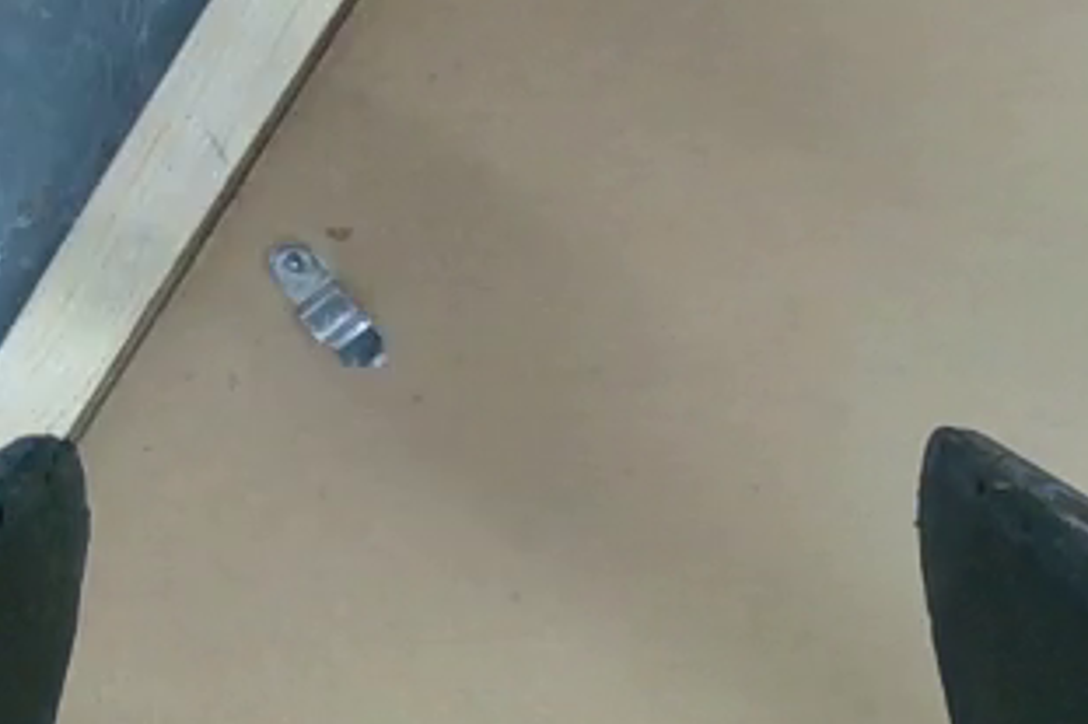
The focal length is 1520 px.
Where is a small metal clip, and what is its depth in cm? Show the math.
Pixel: (327, 299)
Edge pixels: (273, 247), (375, 367)
Apparent span = √((375 - 273)² + (367 - 247)²) = 157 px
Physical span ≈ 2.4 cm
Distance from the camera = focal length · physical span / apparent span = 1520 · 2.4 / 157 = 23.2 cm
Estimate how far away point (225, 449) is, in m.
0.23
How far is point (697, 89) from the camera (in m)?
0.22
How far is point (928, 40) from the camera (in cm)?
21.3
